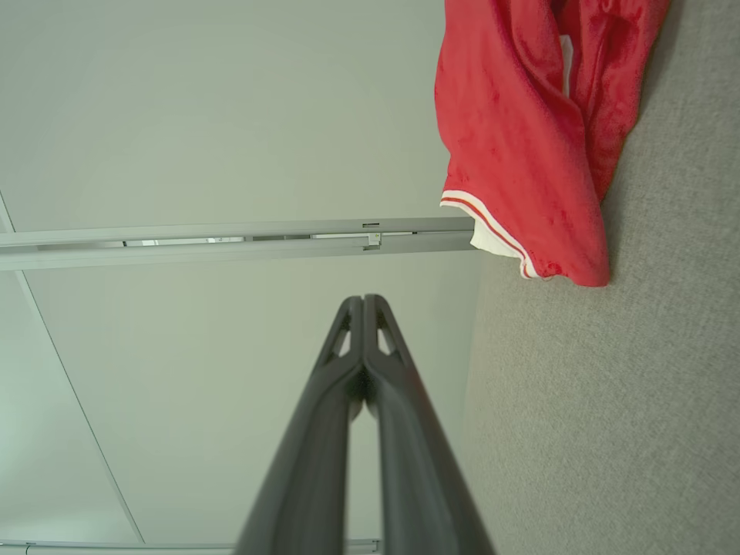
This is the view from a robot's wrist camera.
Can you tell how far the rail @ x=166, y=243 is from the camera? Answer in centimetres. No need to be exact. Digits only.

71

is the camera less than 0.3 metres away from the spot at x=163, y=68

No

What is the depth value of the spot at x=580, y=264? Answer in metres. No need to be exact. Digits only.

0.20

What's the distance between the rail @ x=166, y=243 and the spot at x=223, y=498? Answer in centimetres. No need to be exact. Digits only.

71

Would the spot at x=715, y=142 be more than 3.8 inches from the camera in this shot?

Yes

